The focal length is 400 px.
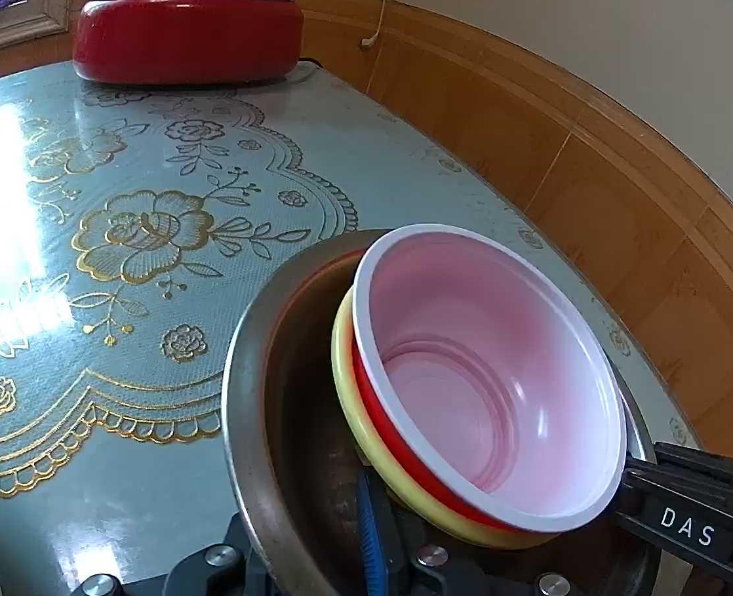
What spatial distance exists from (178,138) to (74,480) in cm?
29.5

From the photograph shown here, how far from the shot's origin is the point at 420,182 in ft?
1.195

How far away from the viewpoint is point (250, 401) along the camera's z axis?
0.309 feet

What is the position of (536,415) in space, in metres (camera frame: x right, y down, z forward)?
(0.072, 0.046, 0.154)

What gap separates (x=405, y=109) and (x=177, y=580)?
61.75 inches

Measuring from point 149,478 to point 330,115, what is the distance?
1.396ft

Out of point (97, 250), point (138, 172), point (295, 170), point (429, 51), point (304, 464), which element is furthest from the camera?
point (429, 51)

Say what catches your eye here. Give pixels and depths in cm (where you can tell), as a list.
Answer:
- yellow bowl [347, 387]: 10.2 cm
- steel basin [248, 413]: 9.2 cm
- floral-clothed table [65, 210]: 20.7 cm
- red lidded electric pot [189, 33]

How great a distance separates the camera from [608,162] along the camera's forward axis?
0.867m

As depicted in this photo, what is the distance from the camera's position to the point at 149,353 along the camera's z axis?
159mm

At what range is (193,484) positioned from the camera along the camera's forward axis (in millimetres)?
126

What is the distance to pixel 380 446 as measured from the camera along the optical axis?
9.3 centimetres

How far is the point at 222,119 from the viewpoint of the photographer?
1.172 ft

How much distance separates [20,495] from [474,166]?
1.331 meters

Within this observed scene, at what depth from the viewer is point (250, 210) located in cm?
25.4

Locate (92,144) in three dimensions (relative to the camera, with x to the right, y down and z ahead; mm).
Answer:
(-229, -147, 274)

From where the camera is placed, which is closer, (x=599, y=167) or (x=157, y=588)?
(x=157, y=588)

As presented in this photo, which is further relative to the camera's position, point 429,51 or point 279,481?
point 429,51
